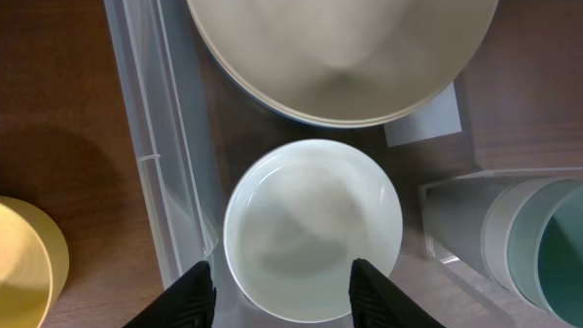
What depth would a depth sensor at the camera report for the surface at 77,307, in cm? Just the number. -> 24.5
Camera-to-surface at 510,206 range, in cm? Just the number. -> 18.2
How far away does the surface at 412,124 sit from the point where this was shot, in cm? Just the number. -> 27.7
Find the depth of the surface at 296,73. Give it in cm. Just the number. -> 23.8
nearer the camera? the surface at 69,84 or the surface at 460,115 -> surface at 69,84
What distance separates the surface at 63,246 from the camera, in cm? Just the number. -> 22.6
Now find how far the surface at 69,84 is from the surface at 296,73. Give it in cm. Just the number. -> 17.5
